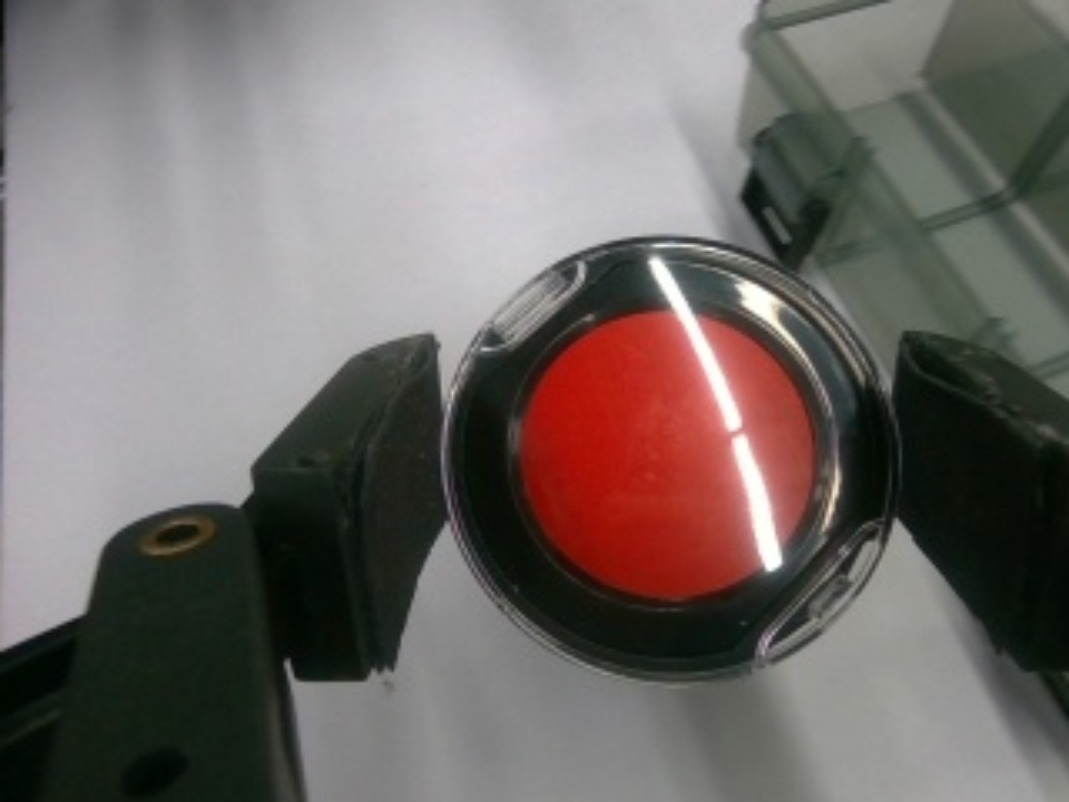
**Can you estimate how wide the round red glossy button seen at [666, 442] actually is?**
Close to 0.035 m.

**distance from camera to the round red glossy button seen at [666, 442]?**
The depth is 0.087 m.

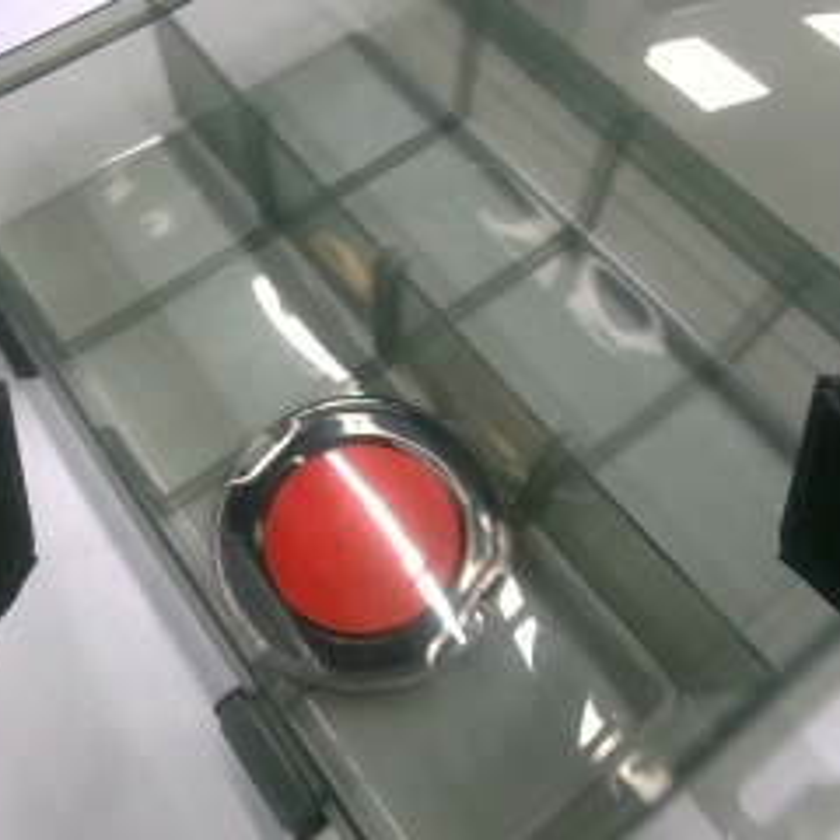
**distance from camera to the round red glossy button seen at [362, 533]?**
The depth is 0.158 m.

